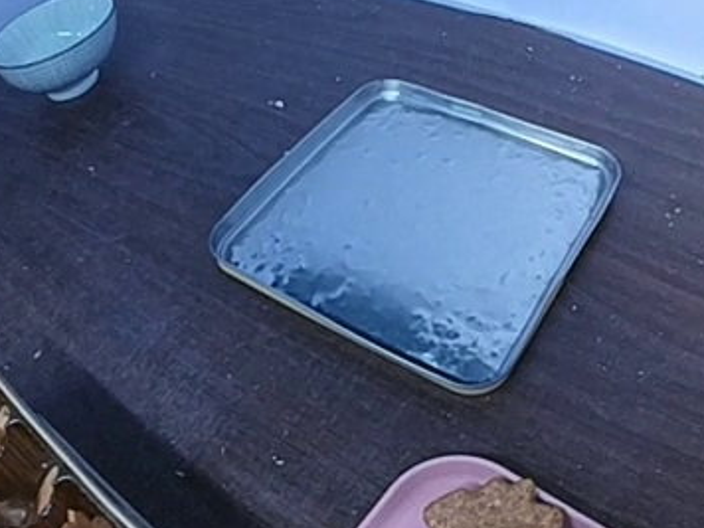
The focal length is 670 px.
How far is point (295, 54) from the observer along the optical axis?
0.509 m

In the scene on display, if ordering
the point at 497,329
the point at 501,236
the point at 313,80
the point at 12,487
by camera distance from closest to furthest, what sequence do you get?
the point at 12,487
the point at 497,329
the point at 501,236
the point at 313,80

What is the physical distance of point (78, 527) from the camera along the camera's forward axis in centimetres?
24.4

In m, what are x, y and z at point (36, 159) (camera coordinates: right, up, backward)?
(-0.241, 0.078, -0.470)

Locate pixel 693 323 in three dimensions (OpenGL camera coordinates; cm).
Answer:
(17.6, -3.1, -31.5)

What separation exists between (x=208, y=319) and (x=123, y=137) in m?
0.190

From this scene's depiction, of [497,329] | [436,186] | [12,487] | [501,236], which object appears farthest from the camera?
[436,186]

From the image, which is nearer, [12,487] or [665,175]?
[12,487]

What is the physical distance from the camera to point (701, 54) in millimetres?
449

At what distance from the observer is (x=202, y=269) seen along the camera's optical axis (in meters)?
0.379

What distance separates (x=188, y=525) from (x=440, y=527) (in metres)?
0.113

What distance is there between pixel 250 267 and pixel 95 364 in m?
0.101

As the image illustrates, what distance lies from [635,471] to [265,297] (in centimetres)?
20.8

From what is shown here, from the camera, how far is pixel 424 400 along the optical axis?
1.017ft

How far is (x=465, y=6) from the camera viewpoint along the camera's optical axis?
0.538 meters

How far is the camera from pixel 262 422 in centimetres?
31.3

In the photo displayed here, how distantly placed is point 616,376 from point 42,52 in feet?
1.673

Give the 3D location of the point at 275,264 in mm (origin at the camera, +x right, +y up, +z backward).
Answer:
(-42, 0, -372)

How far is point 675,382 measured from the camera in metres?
0.296

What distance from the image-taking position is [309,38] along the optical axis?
52.2 centimetres

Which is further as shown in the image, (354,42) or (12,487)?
(354,42)

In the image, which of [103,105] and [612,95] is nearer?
[612,95]

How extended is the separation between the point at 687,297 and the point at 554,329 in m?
0.077
